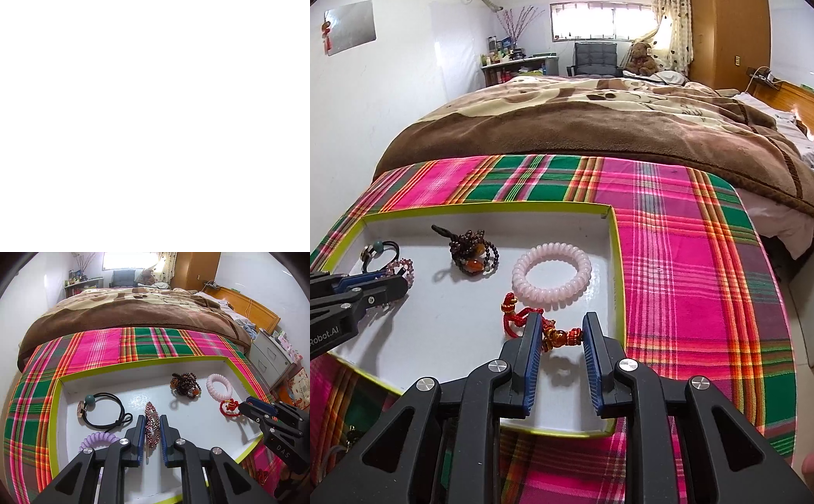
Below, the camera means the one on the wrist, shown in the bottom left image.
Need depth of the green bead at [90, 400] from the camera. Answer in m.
About 0.128 m.

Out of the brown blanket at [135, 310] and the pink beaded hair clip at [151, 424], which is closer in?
The pink beaded hair clip, I think.

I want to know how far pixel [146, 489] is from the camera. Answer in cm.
Estimated at 8.5 cm.

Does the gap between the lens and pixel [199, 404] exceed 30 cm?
nope

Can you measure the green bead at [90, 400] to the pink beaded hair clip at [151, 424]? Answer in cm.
That's roughly 7.8 cm.

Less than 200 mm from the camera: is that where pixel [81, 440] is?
yep

